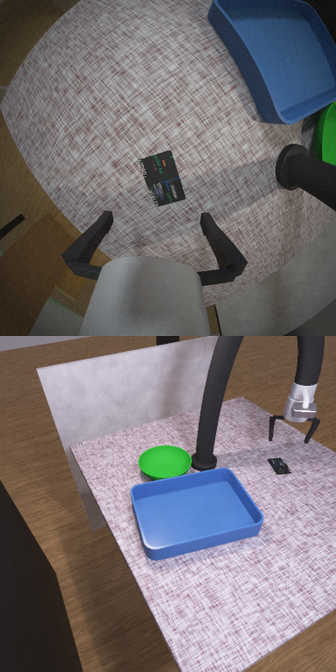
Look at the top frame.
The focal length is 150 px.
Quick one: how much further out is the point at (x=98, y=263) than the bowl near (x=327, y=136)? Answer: ~105.2 cm
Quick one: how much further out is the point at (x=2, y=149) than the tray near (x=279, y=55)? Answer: ~76.8 cm
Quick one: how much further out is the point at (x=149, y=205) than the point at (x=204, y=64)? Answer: ~6.2 cm
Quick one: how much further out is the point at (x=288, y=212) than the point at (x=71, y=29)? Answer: ~9.7 cm
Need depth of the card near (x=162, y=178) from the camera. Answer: ~24.0 cm
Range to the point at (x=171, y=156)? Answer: ~23.0 cm
